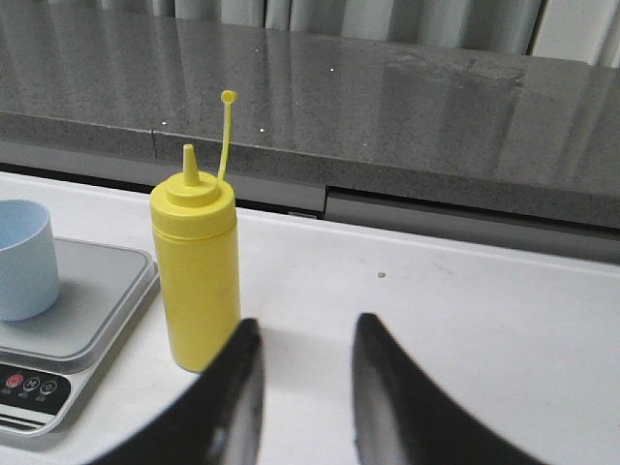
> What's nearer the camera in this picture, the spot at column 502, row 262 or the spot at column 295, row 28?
The spot at column 502, row 262
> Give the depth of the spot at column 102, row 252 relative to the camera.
0.48 meters
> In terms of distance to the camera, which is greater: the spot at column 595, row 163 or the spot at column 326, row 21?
The spot at column 326, row 21
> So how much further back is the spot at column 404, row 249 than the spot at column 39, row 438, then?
0.22 meters
